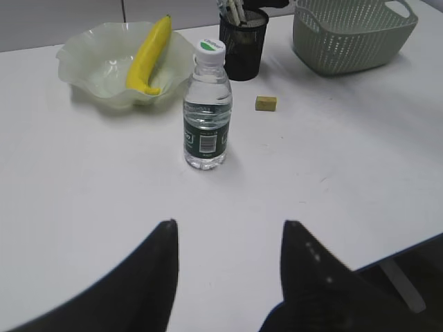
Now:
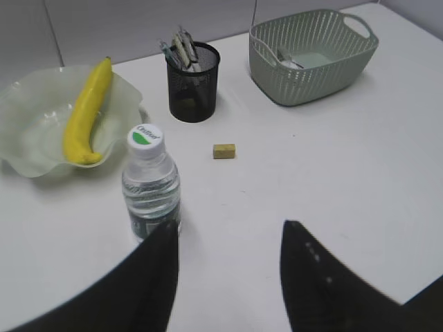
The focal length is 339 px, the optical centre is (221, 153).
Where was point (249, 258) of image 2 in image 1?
[284, 186]
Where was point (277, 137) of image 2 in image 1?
[315, 98]
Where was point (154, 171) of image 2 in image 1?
[215, 79]
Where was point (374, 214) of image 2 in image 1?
[404, 166]
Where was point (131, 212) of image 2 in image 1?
[187, 124]
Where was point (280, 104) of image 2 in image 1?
[319, 73]
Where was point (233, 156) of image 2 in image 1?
[274, 109]
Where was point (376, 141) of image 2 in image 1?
[409, 109]
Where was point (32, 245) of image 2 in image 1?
[95, 156]
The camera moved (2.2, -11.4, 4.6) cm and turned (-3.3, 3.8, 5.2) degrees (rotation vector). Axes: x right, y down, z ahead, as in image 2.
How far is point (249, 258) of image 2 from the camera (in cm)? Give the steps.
Match in image 1: (284, 186)
Lens distortion: small
Corrected for the turn = (284, 186) rotated by (3.3, -3.8, -5.2) degrees = (263, 161)
Shift in y = 161 - 258 = -97 px
Pixels from centre = 161 - 153 = 8 px
Depth = (focal length · move down - pixels from centre · move ahead) / shift = (339 · (-11.4) - 8 · 4.6) / (-97) = (-3864.6 - 36.8) / (-97) = -3901.4 / (-97) = 40.2 cm
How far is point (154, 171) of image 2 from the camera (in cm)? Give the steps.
Match in image 1: (215, 79)
Lens distortion: small
Corrected for the turn = (215, 79) rotated by (3.3, -3.8, -5.2) degrees = (185, 60)
Shift in y = 60 - 171 = -111 px
Pixels from centre = 60 - 153 = -93 px
Depth = (focal length · move down - pixels from centre · move ahead) / shift = (339 · (-11.4) - (-93) · 4.6) / (-111) = (-3864.6 - (-427.8)) / (-111) = -3436.8 / (-111) = 31.0 cm
